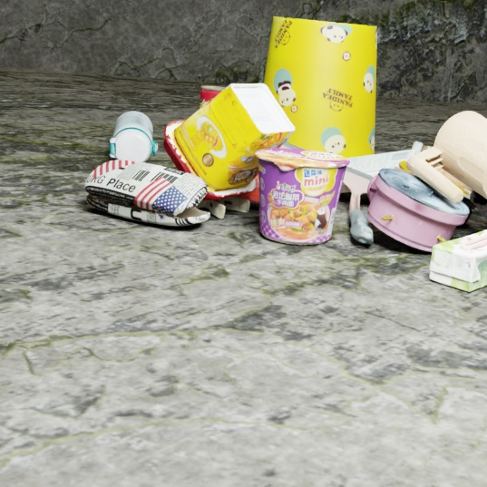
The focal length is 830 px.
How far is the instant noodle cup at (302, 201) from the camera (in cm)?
97.3
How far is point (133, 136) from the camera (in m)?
1.347
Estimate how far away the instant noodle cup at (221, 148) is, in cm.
102.6
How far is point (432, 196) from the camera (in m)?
1.102
